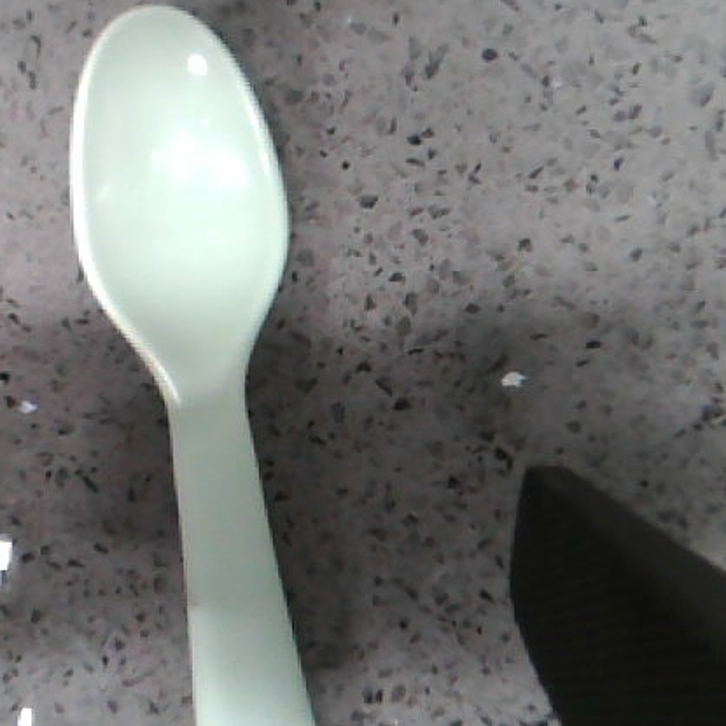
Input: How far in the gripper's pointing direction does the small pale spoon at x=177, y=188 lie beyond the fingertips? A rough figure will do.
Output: 0.03 meters.
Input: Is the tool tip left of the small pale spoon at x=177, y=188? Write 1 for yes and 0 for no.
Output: 0
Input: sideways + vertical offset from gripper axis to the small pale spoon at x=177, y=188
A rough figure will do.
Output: Left by 0.01 meters, up by 0.04 meters.
